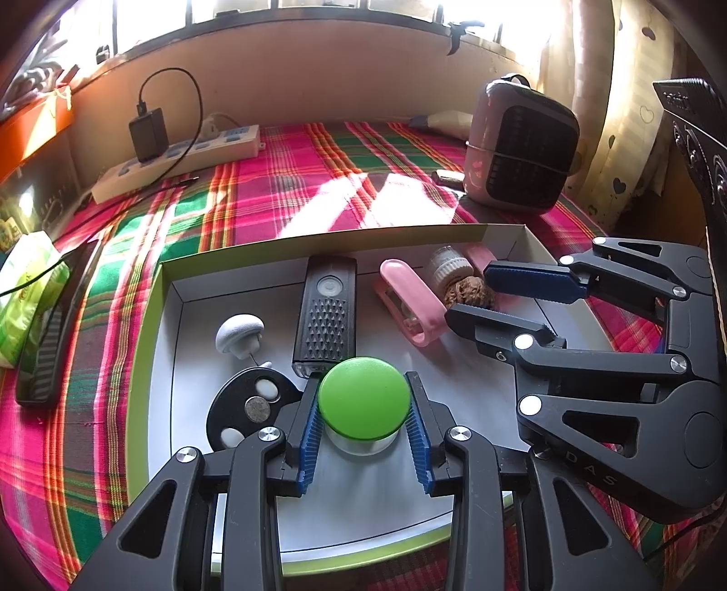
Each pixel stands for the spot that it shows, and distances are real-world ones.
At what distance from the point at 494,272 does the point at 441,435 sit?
95 millimetres

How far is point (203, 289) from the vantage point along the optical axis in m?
0.144

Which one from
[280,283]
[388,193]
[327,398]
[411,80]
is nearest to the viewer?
[327,398]

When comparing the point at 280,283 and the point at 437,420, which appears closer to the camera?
the point at 437,420

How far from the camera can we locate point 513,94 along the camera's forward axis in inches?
6.17

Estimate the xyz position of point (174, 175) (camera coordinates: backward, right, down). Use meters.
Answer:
(-0.258, -0.232, -0.164)

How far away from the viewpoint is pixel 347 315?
128 mm

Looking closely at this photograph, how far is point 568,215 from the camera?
0.942ft

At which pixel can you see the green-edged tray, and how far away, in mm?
(155, 318), 112 mm

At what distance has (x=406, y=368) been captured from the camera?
138 mm

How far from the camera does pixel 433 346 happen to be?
0.147 metres

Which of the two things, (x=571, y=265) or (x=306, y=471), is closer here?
(x=306, y=471)

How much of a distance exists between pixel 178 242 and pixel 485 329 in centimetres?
22.0

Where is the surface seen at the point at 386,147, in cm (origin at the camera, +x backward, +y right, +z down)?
(-33.0, 3.1, -21.7)

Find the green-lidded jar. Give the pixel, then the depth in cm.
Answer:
(364,398), 9.6 cm

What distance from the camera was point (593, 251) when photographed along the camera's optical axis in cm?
10.5

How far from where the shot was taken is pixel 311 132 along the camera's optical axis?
1.156 feet

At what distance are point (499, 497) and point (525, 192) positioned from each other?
0.266 metres

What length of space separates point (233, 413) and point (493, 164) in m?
0.260
